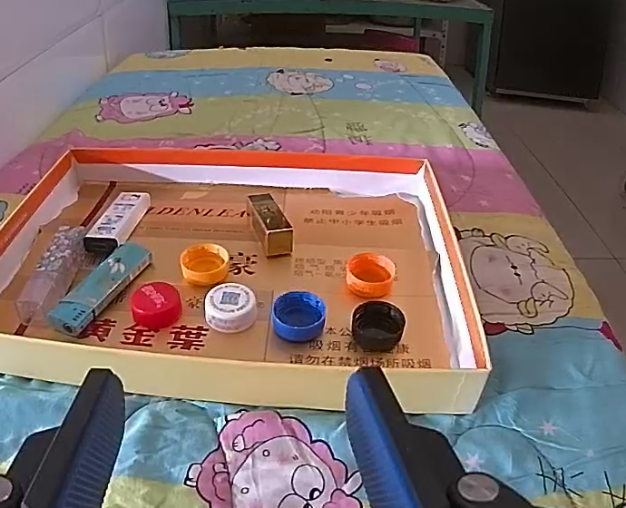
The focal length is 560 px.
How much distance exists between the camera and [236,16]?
6.721 ft

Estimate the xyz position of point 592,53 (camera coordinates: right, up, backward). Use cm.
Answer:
(130.5, 88.9, -219.9)

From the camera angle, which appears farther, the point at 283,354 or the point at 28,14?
the point at 28,14

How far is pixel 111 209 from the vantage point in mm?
391

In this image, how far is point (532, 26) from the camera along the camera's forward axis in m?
2.135

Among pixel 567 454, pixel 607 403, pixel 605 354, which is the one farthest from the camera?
pixel 605 354

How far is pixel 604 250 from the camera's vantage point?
4.496 ft

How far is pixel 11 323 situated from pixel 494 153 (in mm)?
470

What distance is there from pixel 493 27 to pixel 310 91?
73.36 inches

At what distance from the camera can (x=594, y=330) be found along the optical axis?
1.082 ft

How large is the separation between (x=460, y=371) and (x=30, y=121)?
526mm

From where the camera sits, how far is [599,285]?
4.075ft

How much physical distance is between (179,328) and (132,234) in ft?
0.344

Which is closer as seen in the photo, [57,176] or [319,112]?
[57,176]

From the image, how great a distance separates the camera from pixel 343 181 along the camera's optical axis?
17.67 inches

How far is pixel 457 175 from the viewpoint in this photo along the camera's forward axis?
49.8cm

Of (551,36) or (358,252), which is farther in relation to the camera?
(551,36)

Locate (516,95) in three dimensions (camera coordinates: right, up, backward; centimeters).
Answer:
(94.4, 70.5, -235.4)

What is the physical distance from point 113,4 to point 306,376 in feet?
2.657

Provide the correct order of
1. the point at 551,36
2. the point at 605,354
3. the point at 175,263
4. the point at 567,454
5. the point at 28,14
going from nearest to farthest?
the point at 567,454
the point at 605,354
the point at 175,263
the point at 28,14
the point at 551,36

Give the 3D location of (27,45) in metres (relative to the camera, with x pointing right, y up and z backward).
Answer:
(-0.312, 0.233, -0.530)

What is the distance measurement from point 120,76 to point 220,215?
0.430 m

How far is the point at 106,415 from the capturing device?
10.4cm
